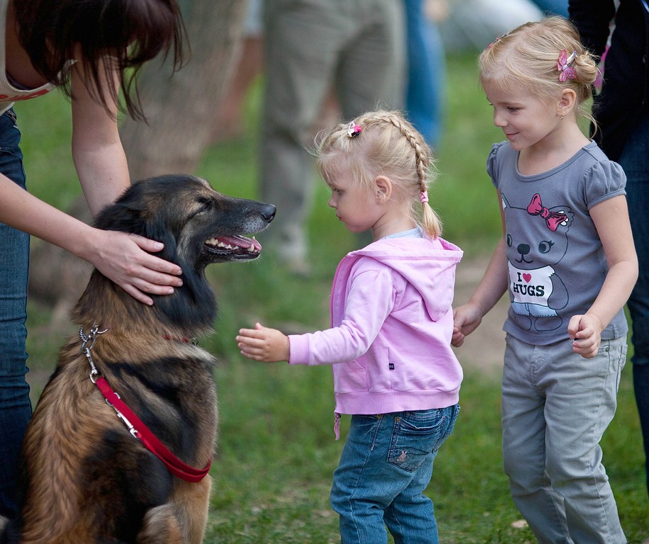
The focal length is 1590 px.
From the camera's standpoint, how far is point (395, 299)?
16.2 ft

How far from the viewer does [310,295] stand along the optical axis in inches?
503

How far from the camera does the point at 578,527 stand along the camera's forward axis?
561 centimetres

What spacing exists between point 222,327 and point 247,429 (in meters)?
2.02

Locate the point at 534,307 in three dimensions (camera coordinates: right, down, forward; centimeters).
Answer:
(72, 12, 548)

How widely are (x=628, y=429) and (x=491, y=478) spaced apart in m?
1.08

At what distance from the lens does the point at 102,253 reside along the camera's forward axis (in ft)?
17.0

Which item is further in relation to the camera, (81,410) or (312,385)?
(312,385)

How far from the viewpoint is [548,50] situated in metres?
5.20

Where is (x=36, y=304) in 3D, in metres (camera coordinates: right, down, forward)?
(-2.07, 0.24, 11.45)

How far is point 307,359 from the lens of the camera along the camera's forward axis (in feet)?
15.0

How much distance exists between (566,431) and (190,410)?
4.16 ft

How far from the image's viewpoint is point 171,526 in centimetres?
503

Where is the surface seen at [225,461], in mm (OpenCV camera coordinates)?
(-543, 1041, 8758)

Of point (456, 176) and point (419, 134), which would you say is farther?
point (456, 176)

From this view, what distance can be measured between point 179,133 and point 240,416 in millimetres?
2597

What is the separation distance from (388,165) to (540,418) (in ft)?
3.90

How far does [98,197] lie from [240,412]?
3.74 meters

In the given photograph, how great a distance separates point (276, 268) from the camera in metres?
13.1

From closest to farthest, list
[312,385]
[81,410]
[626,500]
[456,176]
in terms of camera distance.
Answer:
[81,410] < [626,500] < [312,385] < [456,176]

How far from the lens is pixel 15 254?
571cm

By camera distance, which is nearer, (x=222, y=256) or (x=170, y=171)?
(x=222, y=256)

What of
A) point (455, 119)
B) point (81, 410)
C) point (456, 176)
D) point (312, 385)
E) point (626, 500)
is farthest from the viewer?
point (455, 119)
